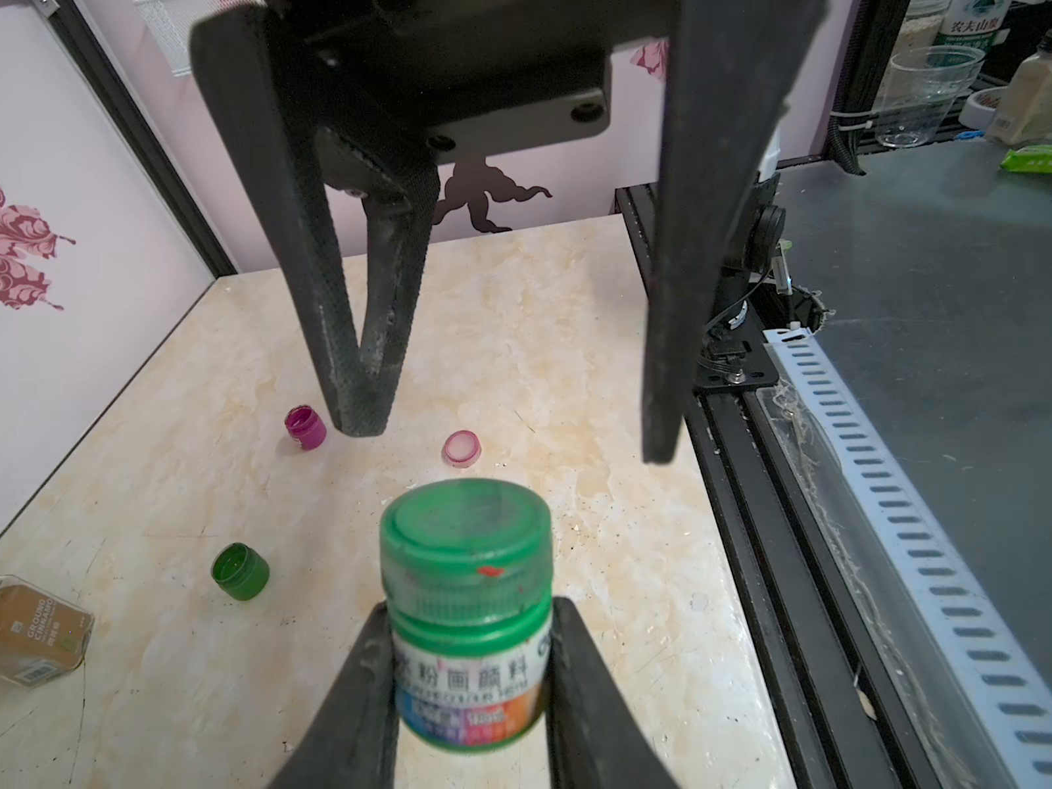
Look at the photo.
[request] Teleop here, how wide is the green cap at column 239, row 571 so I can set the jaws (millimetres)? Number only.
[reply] 44
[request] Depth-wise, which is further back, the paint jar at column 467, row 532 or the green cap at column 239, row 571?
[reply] green cap
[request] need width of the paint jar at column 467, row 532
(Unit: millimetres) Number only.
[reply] 29
